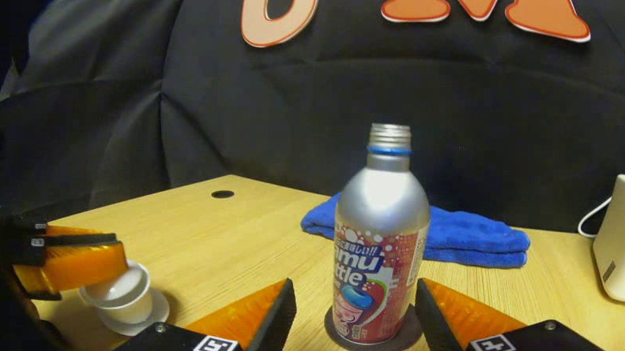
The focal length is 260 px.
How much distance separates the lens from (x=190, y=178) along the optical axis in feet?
2.558

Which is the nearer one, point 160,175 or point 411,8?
point 411,8

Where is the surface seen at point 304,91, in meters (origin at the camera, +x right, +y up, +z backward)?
(-0.019, 0.181, -0.463)

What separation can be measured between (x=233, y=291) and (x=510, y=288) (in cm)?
30.5

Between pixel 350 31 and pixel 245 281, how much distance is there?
440 millimetres

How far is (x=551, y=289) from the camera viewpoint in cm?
15.8

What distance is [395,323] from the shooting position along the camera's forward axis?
0.148 meters

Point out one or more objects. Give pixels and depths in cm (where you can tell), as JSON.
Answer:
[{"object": "coaster", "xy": [351, 345], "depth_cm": 15.7}, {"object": "water bottle", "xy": [378, 248]}]

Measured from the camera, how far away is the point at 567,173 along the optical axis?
0.228 meters

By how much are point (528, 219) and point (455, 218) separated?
14.3 cm

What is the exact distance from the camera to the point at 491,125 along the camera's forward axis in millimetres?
283

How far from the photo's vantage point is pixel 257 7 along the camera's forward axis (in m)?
0.457

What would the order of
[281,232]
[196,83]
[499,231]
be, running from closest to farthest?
[499,231] → [281,232] → [196,83]

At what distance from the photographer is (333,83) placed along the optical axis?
41.8 centimetres

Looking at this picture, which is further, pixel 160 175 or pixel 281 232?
pixel 160 175

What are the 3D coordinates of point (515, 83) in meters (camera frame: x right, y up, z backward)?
(0.266, 0.146, -0.237)

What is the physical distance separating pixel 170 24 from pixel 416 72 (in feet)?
2.925

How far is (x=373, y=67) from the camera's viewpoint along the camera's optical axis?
1.184 feet
